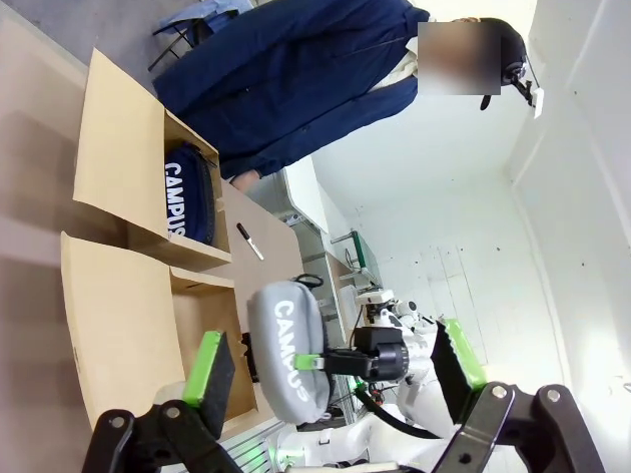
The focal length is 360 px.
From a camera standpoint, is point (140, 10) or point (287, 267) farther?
point (140, 10)

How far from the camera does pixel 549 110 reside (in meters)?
2.496

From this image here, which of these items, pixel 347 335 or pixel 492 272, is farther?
pixel 492 272

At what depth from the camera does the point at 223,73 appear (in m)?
0.813

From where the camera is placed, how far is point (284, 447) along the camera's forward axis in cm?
96.4

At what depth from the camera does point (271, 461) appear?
0.923 metres

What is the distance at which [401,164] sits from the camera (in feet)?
10.838

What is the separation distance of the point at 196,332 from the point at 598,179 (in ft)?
9.103

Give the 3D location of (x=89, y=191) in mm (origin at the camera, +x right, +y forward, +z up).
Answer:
(-242, 336, 48)

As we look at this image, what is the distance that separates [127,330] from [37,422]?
15.9cm

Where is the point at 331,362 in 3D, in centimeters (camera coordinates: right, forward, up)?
(2.2, 49.8, -18.0)

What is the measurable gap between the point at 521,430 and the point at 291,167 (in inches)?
65.65

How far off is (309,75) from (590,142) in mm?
2376

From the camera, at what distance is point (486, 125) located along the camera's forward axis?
292.1cm

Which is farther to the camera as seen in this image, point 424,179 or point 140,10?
point 424,179

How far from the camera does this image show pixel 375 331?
0.556 meters

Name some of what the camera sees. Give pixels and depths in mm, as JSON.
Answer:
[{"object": "black marker pen", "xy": [248, 241], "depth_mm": 953}, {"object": "navy pencil case", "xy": [186, 195], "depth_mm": 607}, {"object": "box", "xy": [116, 165], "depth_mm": 395}]

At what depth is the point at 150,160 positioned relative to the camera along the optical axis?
48.4cm
